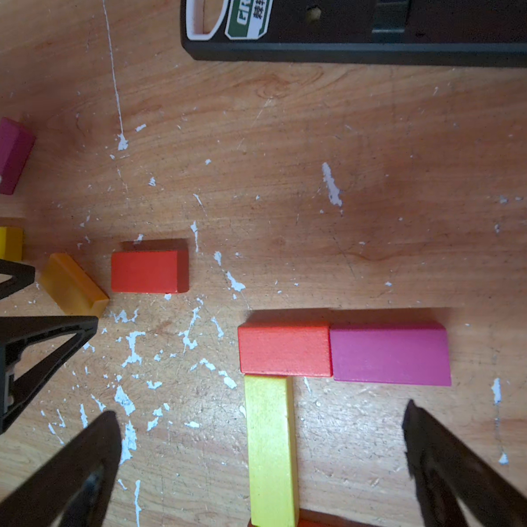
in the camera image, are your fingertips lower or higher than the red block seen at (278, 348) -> In the camera image, the fingertips appear lower than the red block seen at (278, 348).
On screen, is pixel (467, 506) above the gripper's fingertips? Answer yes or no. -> No.
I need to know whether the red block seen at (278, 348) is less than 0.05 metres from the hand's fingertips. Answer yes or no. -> No
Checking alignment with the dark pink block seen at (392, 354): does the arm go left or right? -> That's right.
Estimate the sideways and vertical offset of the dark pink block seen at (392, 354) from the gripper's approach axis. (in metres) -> The in-plane displacement from the gripper axis to the dark pink block seen at (392, 354) amounts to 0.071 metres right and 0.029 metres down.
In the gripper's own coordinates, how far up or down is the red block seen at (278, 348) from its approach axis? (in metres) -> The gripper's vertical error to the red block seen at (278, 348), expressed in its own frame, is 0.042 metres down.
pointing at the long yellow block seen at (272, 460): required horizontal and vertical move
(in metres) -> 0.005 metres right and 0.101 metres down to line up with the long yellow block seen at (272, 460).
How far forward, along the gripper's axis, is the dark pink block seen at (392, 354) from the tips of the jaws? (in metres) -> The dark pink block seen at (392, 354): 0.062 metres.
